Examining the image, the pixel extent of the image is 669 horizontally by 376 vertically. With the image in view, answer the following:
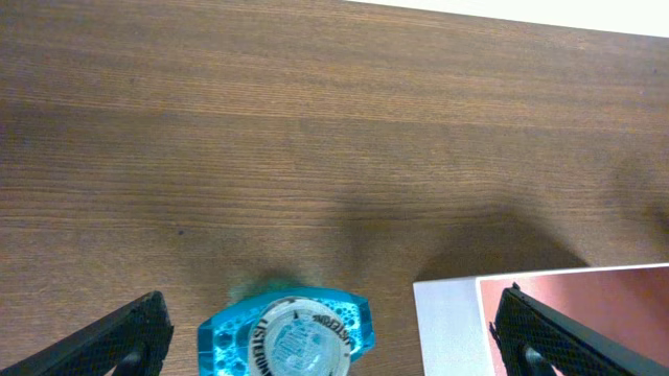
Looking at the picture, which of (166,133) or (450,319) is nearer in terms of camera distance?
(450,319)

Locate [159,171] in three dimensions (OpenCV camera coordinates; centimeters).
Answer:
(-14.7, -1.4, 28.3)

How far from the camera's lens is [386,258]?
0.296 meters

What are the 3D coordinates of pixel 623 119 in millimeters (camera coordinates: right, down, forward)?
(345, -83, 401)

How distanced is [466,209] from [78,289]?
0.328m

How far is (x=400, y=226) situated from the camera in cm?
30.7

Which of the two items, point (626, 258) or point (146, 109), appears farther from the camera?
point (626, 258)

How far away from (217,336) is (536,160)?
1.165 ft

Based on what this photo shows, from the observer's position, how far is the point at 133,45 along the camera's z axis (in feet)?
1.028

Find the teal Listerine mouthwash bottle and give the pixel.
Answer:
(284, 336)

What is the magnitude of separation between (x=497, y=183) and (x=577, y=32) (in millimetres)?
265

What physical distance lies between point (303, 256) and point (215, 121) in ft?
0.473

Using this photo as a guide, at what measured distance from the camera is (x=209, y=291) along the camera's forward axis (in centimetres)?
26.2

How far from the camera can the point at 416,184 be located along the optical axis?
32.3 cm

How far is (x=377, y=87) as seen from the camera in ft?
1.145

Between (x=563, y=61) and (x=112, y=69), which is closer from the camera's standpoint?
(x=112, y=69)

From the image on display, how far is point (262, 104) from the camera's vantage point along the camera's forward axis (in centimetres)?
31.9

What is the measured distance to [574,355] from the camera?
0.066 meters
